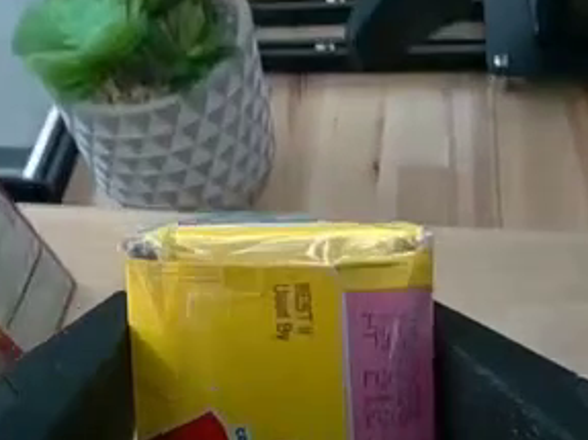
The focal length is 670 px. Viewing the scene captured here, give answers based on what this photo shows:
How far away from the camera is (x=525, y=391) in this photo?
2.95 inches

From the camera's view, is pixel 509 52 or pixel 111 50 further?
pixel 509 52

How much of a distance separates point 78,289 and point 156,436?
200mm

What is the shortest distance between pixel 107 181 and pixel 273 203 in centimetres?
11.3

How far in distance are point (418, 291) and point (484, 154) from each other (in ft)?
1.299

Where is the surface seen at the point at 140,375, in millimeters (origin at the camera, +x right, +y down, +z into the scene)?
(-20, 21, 86)

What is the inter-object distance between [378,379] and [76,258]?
8.79 inches

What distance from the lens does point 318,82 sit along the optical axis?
1.678 ft

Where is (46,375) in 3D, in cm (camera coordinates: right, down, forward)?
(-2.7, 1.7, 7.0)

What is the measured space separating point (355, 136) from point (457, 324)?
1.293ft

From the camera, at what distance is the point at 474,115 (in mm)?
480

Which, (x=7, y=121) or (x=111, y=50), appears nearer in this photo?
(x=111, y=50)

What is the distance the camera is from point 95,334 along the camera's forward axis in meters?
0.082

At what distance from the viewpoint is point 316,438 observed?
0.084 m

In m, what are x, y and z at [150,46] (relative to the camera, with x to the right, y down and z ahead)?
(-0.080, -0.097, 0.362)

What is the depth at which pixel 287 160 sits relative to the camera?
1.555 feet

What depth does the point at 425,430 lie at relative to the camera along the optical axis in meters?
0.088

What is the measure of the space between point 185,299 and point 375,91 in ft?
1.437

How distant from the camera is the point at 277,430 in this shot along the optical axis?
3.30 inches

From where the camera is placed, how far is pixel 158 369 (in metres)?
0.085

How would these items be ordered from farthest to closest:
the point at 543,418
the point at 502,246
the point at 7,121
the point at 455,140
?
the point at 7,121
the point at 455,140
the point at 502,246
the point at 543,418

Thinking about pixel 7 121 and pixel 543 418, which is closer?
pixel 543 418

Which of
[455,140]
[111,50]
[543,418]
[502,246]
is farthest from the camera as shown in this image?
[455,140]
